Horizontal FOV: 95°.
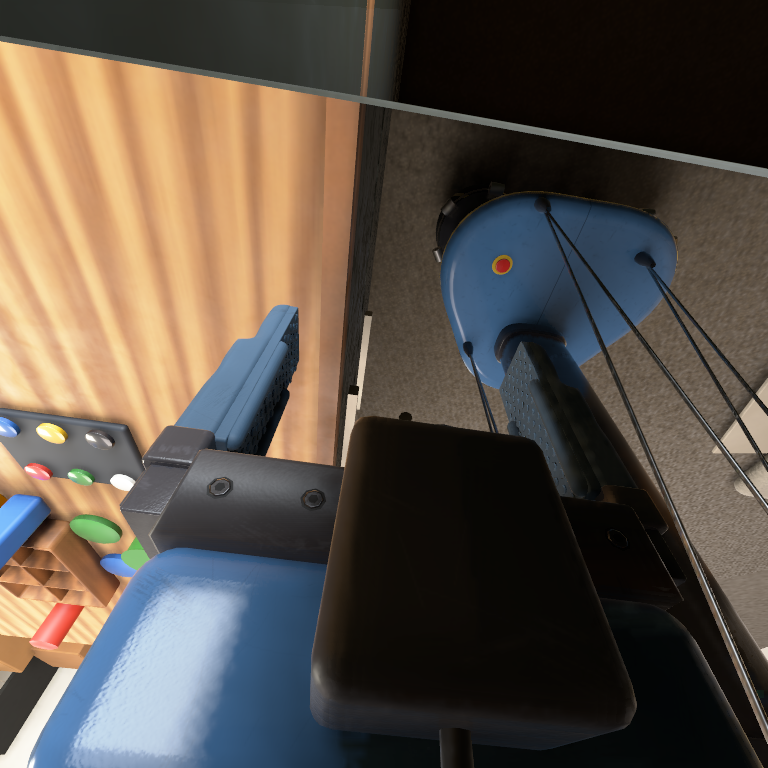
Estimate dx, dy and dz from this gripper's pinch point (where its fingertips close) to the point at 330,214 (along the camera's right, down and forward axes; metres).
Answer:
(-0.048, -0.106, 0.093)

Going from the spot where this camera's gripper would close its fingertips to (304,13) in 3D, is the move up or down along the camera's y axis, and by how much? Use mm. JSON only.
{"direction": "up", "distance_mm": 80}

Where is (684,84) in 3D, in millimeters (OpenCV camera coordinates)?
(707, -705, 825)

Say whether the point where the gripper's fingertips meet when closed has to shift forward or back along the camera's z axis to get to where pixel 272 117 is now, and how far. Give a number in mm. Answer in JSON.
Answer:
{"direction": "forward", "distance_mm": 80}

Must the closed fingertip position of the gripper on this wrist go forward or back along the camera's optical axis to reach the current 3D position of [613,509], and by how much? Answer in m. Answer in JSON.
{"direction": "back", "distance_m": 0.082}

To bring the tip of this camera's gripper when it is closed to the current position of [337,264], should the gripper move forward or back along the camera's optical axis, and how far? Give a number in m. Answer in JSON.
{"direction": "forward", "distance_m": 0.116}

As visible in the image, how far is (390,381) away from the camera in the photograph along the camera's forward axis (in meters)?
1.430

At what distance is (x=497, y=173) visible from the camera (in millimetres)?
958

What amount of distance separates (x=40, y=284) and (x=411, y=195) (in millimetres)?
904

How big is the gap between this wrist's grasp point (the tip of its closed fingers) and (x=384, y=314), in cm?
111.0

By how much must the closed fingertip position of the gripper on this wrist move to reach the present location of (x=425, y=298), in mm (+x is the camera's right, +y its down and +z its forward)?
(132, -277, 1039)

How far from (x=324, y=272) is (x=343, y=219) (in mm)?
43

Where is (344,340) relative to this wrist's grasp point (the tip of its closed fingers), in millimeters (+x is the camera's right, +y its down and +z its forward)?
(-48, -27, 183)

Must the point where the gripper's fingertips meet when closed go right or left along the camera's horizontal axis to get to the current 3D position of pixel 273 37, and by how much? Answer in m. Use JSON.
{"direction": "left", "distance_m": 0.033}

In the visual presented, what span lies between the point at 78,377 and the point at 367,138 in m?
0.417

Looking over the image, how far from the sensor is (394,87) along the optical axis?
59.6 cm

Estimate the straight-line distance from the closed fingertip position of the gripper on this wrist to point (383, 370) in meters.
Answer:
1.241

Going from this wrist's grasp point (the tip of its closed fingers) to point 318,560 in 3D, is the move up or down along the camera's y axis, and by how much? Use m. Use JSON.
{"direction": "down", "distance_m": 0.045}

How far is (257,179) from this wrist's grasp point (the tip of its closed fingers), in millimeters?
202

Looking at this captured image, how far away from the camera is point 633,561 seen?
0.067m
